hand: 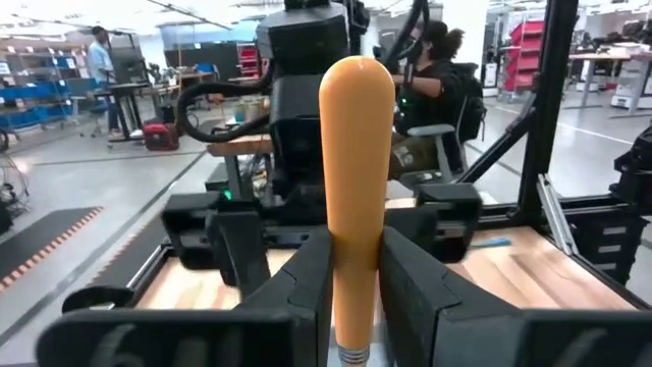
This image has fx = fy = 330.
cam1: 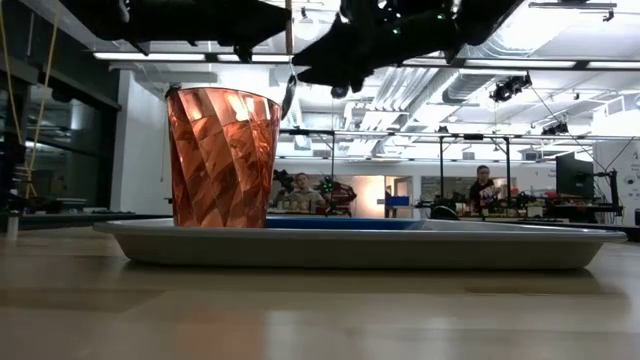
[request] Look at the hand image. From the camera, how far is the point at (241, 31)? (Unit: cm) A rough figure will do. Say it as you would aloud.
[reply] four hundred ninety-one centimetres
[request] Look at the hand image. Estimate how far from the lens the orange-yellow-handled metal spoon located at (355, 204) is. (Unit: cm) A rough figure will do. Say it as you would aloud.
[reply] nine centimetres
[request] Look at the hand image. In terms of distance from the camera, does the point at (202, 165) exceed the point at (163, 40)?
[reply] no
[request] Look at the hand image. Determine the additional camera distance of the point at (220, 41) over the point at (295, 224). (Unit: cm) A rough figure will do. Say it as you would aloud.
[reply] four hundred seventy-one centimetres
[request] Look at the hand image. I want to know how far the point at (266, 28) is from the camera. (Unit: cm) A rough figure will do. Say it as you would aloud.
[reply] twenty centimetres
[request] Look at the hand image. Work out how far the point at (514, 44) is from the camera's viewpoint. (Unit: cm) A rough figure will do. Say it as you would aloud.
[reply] four hundred ninety-five centimetres
